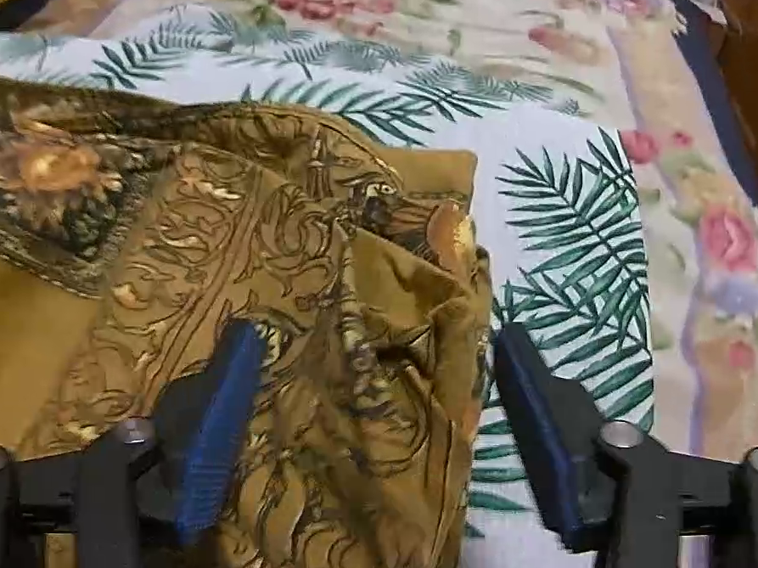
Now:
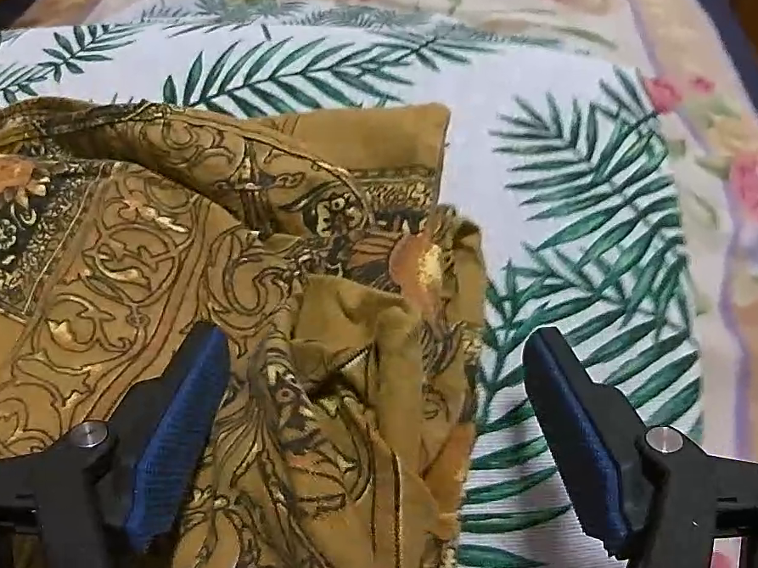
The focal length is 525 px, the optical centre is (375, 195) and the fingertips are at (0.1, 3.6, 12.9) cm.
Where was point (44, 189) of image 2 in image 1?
[119, 185]
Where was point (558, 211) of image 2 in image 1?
[547, 245]
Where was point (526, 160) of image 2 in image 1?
[524, 202]
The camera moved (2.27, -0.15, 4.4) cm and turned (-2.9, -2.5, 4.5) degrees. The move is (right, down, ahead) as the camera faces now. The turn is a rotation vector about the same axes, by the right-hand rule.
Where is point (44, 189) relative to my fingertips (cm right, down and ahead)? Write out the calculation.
Match in image 1: (119, 185)
Lens distortion: too large to triangulate
Depth: about 15.7 cm
Right of the camera: about -11.6 cm
Down from the camera: about -0.2 cm
From the fingertips = (right, down, depth) - fingertips = (-11.6, -0.2, 15.7) - (0.1, 3.6, 12.9) = (-11.7, -3.8, 2.8) cm
Between the fingers? no
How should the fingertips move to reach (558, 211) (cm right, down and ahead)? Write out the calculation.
Match in image 1: (547, 245)
Lens distortion: small
Corrected for the turn = (547, 245) rotated by (2.9, 2.5, -4.5) degrees = (575, 204)
Parallax in x = 575 - 558 = 17 px
Pixels from centre = 575 - 375 = 200 px
Depth = (focal length * move right - pixels from centre * move ahead) / parallax = (525 * 2.27 - 200 * 4.4) / 17 = (1191.75 - 880) / 17 = 311.75 / 17 = 18.3 cm
Right of the camera: about 6.7 cm
Down from the camera: about 0.6 cm
From the fingertips = (right, down, depth) - fingertips = (6.7, 0.6, 18.3) - (0.1, 3.6, 12.9) = (6.6, -3.0, 5.4) cm
Between the fingers? no
